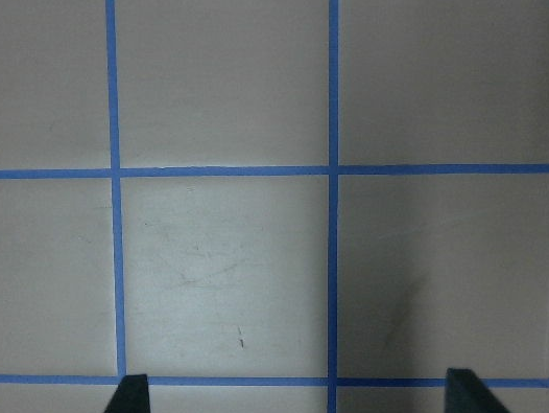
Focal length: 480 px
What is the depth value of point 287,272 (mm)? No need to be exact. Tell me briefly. Point 287,272 is at a depth of 539 mm.
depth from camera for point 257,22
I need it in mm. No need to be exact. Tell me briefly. Along the camera's viewing axis, point 257,22 is 516 mm out.
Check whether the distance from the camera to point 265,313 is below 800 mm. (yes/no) yes
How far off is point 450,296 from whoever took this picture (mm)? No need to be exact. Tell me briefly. Seen from the camera, point 450,296 lies at a depth of 541 mm.
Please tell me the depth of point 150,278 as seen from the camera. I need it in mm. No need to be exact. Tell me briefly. The distance from the camera to point 150,278 is 540 mm.
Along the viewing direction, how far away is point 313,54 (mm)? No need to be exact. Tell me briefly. From where the picture was taken, point 313,54 is about 519 mm away.
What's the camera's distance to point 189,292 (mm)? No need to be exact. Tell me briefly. The z-distance from the camera to point 189,292 is 541 mm.
